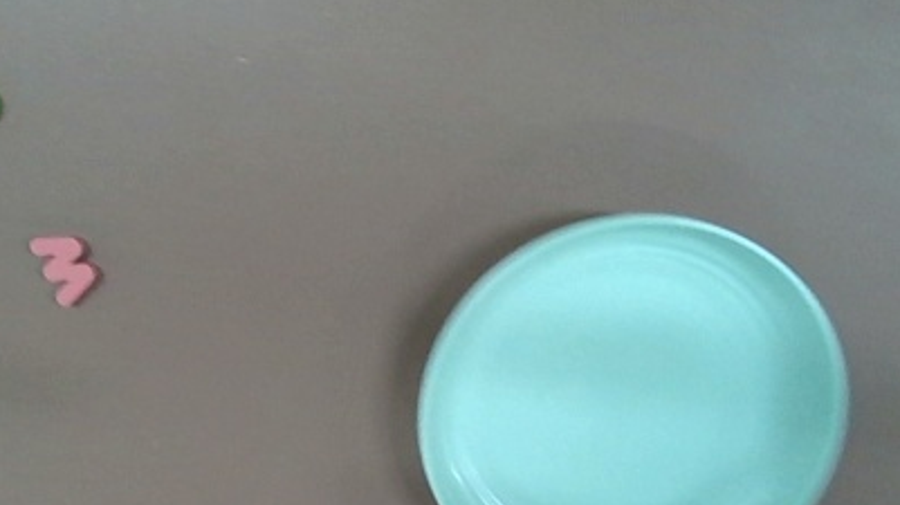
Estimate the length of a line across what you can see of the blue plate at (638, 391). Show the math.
Actual size ≈ 19.9 cm
Edges: (418, 411), (847, 411)
Apparent size = 847 - 418 = 429 px
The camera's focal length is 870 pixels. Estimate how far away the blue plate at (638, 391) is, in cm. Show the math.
Depth = focal length * actual size / apparent size = 870 * 19.9 / 429 = 40.4 cm
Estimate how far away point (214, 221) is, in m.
0.43
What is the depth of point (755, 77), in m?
0.39
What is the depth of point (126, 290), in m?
0.44
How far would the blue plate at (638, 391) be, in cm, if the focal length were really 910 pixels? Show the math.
Depth = focal length * actual size / apparent size = 910 * 19.9 / 429 = 42.2 cm
